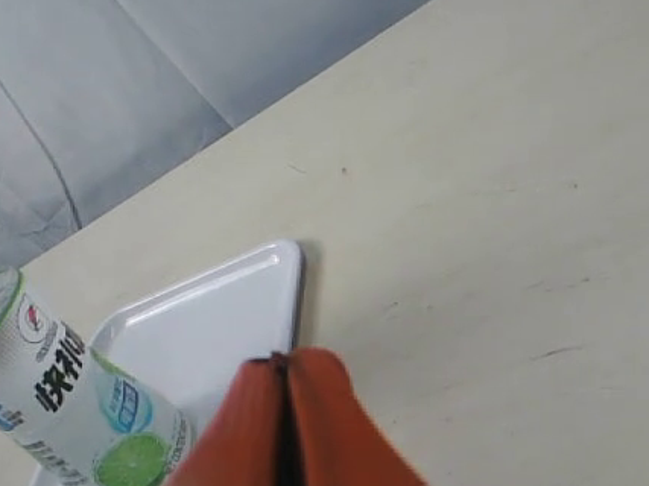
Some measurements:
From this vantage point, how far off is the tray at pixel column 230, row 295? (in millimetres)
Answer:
Roughly 511 millimetres
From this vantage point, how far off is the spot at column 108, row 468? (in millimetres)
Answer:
Roughly 386 millimetres
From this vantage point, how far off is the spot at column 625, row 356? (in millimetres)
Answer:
Roughly 313 millimetres
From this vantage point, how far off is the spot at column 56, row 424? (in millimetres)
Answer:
Roughly 364 millimetres
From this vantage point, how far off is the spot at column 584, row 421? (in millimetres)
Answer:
Roughly 303 millimetres
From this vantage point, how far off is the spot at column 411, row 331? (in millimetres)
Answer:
Roughly 393 millimetres
